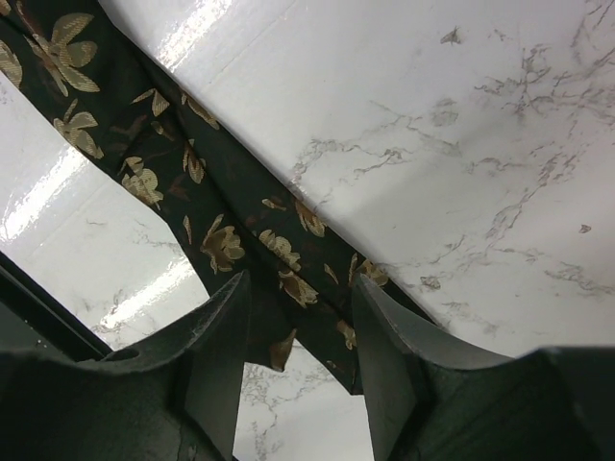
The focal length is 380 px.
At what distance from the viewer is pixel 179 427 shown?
0.220 ft

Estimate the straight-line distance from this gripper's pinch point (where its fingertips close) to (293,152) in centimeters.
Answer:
7.8

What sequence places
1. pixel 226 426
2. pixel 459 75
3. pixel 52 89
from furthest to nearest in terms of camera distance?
pixel 52 89, pixel 459 75, pixel 226 426

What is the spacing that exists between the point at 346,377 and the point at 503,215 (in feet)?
0.469

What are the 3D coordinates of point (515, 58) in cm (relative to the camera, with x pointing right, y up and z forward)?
(9.2, 7.6, 16.3)

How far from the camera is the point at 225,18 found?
0.173 m

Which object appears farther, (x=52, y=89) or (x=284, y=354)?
(x=284, y=354)

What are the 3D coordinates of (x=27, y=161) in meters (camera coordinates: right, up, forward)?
(-0.167, 0.042, 0.222)

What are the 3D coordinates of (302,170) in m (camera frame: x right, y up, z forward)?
(-0.002, 0.032, 0.200)

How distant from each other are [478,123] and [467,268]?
0.265ft

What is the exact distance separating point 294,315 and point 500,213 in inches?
5.20

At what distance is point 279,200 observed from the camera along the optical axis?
20.2cm

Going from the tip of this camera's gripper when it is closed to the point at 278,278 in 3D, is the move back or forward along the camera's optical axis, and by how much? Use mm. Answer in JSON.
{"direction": "forward", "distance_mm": 77}

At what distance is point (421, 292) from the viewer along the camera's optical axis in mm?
223

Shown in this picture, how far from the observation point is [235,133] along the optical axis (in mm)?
196

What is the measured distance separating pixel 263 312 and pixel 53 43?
6.63 inches

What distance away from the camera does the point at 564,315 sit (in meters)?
0.216

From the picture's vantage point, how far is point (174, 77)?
188 millimetres

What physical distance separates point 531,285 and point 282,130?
0.538 ft

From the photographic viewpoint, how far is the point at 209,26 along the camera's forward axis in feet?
0.576

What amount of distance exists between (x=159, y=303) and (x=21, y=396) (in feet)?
0.779

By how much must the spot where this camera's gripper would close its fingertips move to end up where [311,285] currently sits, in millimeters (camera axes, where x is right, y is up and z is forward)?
(6, -12, 77)

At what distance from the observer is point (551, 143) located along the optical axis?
0.580 feet

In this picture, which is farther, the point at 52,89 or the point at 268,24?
the point at 52,89

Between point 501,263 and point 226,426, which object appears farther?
point 501,263

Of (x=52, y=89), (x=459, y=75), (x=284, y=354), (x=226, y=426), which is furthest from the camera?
(x=284, y=354)

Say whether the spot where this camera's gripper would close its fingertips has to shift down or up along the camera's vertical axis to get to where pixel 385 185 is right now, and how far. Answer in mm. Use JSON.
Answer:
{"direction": "up", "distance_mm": 45}
